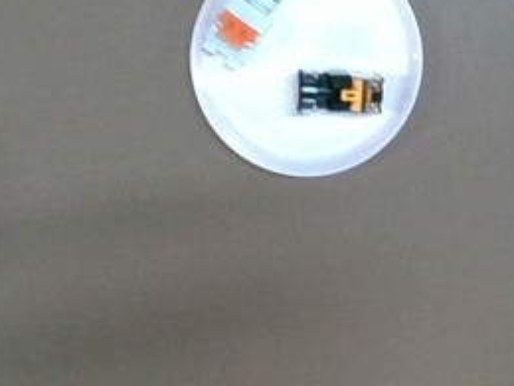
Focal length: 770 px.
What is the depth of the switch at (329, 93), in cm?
61.6
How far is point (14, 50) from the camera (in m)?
0.628
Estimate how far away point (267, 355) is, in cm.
66.6
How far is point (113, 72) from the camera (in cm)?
62.9
